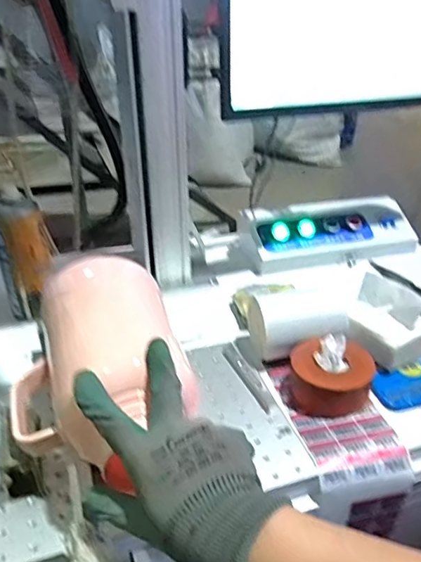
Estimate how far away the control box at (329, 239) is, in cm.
97.2
